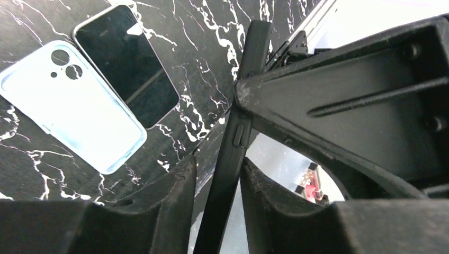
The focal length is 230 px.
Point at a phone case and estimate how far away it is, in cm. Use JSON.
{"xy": [53, 85], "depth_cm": 22.8}
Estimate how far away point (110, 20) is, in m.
0.248
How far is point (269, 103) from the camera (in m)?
0.105
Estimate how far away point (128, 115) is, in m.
0.289
